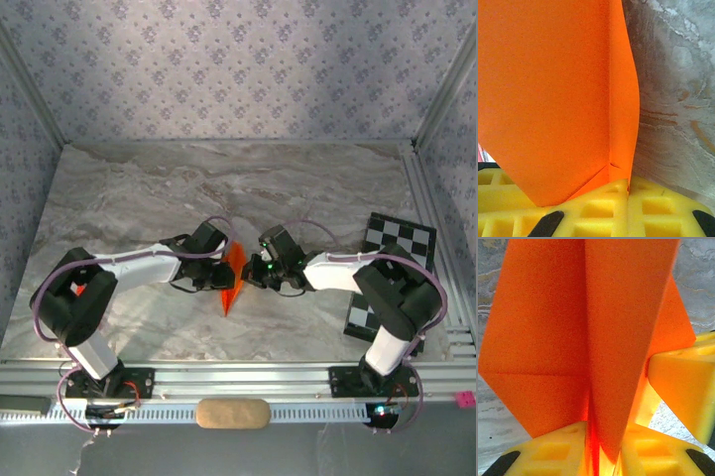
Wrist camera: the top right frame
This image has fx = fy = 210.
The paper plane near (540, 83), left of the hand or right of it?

For alignment with the paper plane near (540, 83), the direction of travel is left.

